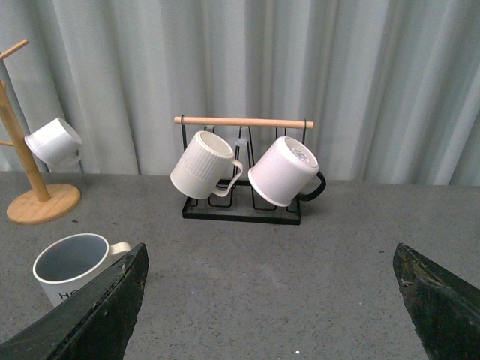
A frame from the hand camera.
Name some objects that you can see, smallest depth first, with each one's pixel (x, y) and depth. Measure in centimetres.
1. white mug: [64, 267]; 38.4 cm
2. white mug: [287, 166]; 46.8 cm
3. white mug: [196, 175]; 50.3 cm
4. white mug: [56, 144]; 54.4 cm
5. wooden mug tree: [44, 203]; 60.6 cm
6. black dish rack: [242, 204]; 60.8 cm

